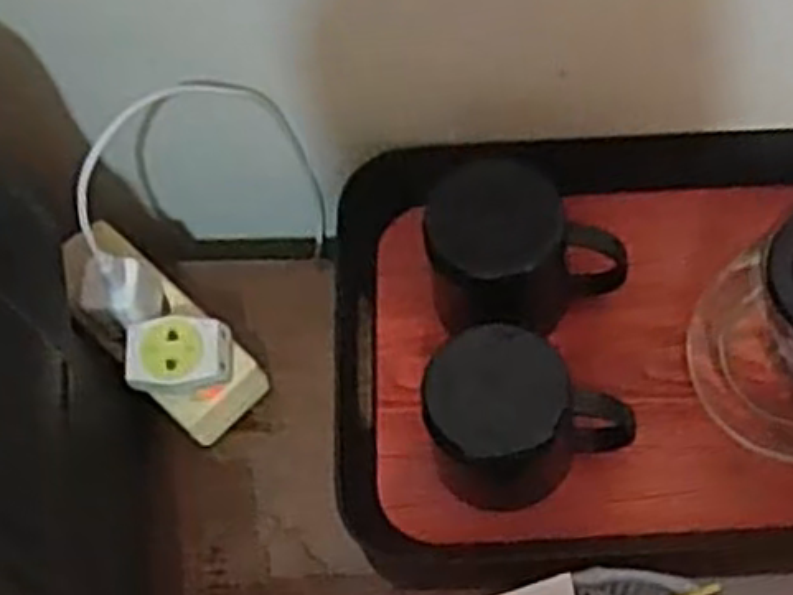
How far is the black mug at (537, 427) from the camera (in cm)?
60.3
